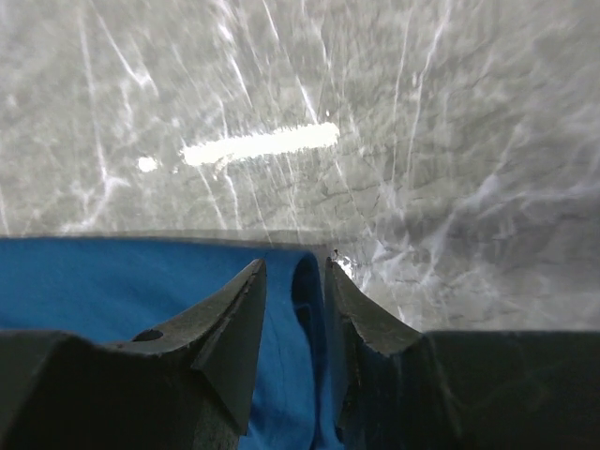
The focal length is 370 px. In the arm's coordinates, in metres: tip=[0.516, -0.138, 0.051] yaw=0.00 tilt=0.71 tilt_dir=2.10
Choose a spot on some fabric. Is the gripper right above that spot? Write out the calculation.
Fabric: pixel (100, 290)
Going straight down, the gripper lands at: (326, 242)
Gap right in the image ≈ -0.168 m
Gap up in the image ≈ -0.057 m
Image right, in the arm's axes = (cos(yaw), sin(yaw)) = (cos(0.00), sin(0.00)) = (1.000, 0.000)
Image up, in the arm's axes = (-sin(yaw), cos(yaw)) = (0.000, 1.000)
Move = gap right · image right + gap up · image up = -0.168 · (1.000, 0.000) + (-0.057) · (0.000, 1.000) = (-0.168, -0.057) m
Target = tip + move = (0.516, -0.138) + (-0.168, -0.057) = (0.348, -0.195) m
Distance to move = √((-0.168)² + (-0.057)²) = 0.177 m
Lined up (within 0.02 m)? 0.177 ≥ 0.02, so no
